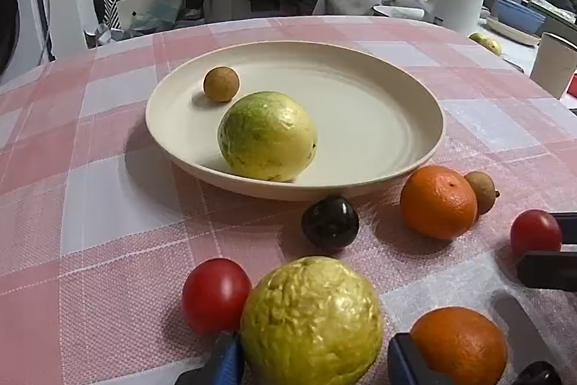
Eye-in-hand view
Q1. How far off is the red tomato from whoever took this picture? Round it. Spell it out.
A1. Thirteen centimetres.

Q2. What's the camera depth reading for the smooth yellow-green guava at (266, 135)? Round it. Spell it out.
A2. Sixteen centimetres.

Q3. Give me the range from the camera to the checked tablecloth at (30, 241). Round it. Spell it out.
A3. Sixteen centimetres.

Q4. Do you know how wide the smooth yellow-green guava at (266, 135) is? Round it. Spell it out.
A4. Five centimetres.

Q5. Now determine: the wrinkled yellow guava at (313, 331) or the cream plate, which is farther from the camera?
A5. The cream plate.

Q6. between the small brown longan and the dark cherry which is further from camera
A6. The small brown longan.

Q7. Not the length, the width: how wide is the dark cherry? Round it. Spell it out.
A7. Three centimetres.

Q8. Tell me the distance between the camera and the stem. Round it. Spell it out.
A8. Twenty centimetres.

